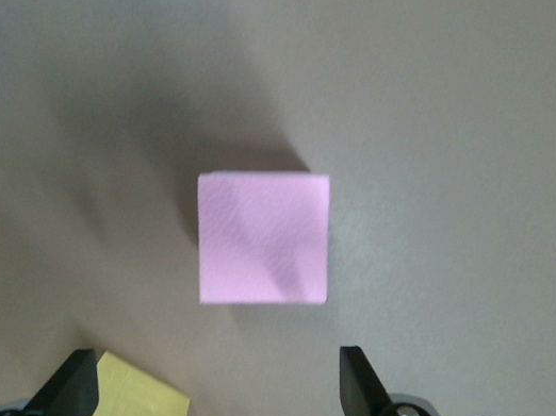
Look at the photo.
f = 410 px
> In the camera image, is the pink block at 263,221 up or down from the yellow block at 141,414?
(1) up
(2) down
1
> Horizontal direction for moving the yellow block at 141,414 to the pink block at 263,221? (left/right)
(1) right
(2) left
1
